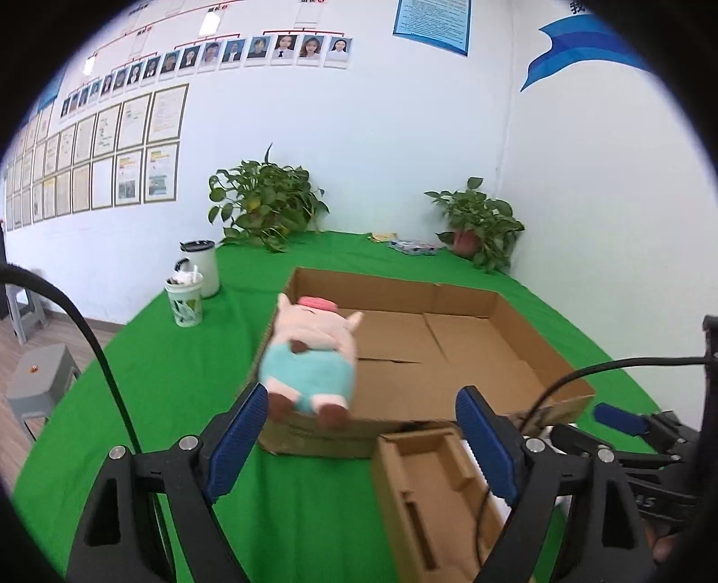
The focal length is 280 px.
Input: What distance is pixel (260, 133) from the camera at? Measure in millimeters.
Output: Roughly 944 mm.
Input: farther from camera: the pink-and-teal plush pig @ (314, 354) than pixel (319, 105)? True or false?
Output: False
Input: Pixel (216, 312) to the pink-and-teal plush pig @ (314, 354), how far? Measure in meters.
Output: The distance is about 0.304 m.
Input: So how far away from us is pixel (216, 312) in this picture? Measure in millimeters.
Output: It's roughly 451 mm from the lens.
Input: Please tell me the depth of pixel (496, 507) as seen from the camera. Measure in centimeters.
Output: About 16.5 cm from the camera.
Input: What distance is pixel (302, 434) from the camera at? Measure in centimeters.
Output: Roughly 22.6 cm.
